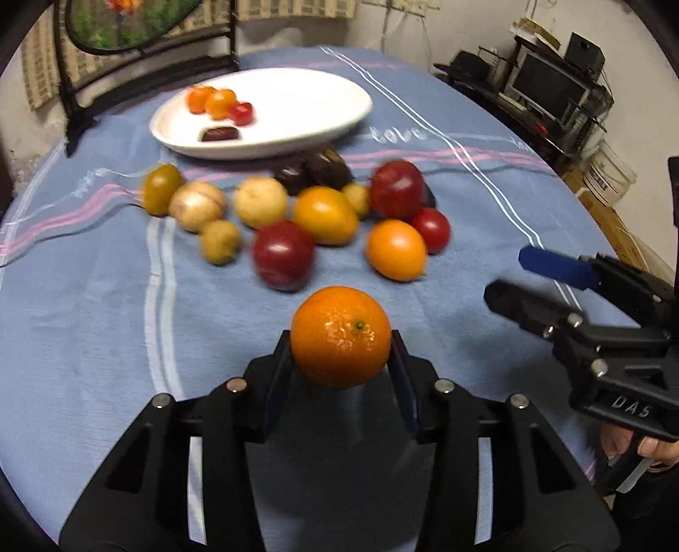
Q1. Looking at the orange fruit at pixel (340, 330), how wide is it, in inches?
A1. About 1.6 inches

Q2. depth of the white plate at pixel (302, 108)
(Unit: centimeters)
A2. About 27.6 centimeters

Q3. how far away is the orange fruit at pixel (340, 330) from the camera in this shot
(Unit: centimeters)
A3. About 9.6 centimeters

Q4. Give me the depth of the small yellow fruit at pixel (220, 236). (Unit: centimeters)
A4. About 14.5 centimeters

